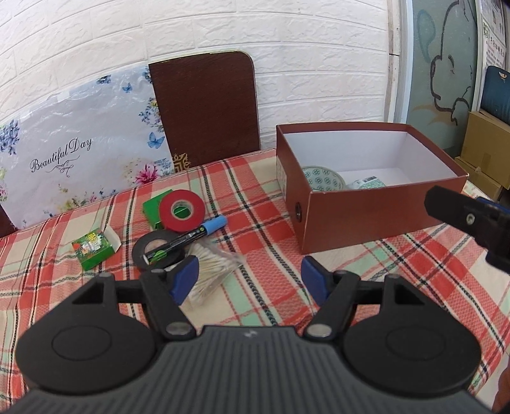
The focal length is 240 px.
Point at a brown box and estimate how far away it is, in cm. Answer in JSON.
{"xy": [394, 153], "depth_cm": 39.9}
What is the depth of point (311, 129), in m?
0.359
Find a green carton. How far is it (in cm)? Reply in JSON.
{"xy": [96, 246], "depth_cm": 29.4}
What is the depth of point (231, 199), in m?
0.387
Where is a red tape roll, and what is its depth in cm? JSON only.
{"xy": [186, 199], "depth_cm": 35.0}
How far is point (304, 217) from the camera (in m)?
0.258
